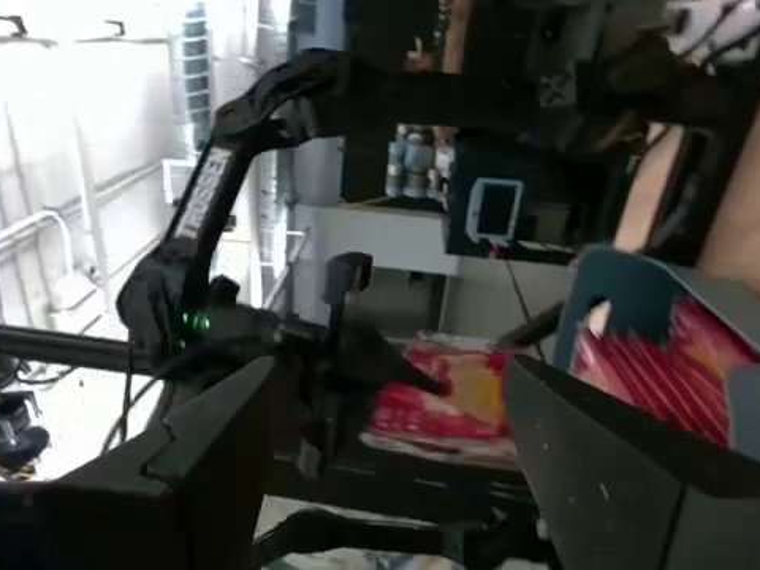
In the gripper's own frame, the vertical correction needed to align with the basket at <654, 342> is 14.3 centimeters down.
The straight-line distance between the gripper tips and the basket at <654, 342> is 42.3 centimeters.
